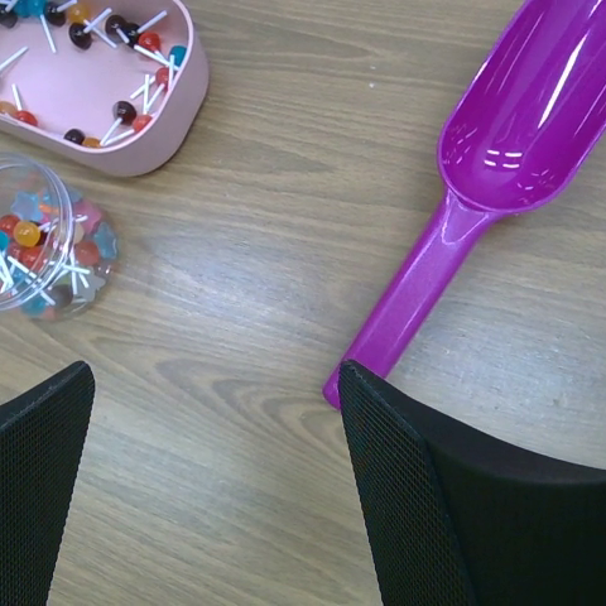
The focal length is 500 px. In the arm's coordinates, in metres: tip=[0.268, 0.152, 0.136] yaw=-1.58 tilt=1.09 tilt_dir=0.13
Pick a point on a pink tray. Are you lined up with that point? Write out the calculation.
Pink tray: pixel (148, 139)
Where the gripper would land if it went straight down: (281, 386)
Error right in the image: about -0.062 m
Error up in the image: about 0.132 m
Image right, in the arm's axes = (cos(yaw), sin(yaw)) = (cos(-1.58), sin(-1.58)) = (-0.009, -1.000)
Image up, in the arm's axes = (-sin(yaw), cos(yaw)) = (1.000, -0.009)
Move = error right * image right + error up * image up = -0.062 * (-0.009, -1.000) + 0.132 * (1.000, -0.009) = (0.133, 0.061) m
Goal = tip + move = (0.268, 0.152) + (0.133, 0.061) = (0.401, 0.213) m
Length of the move = sqrt(0.133^2 + 0.061^2) = 0.146 m
Lined up (within 0.02 m)? 0.146 >= 0.02, so no
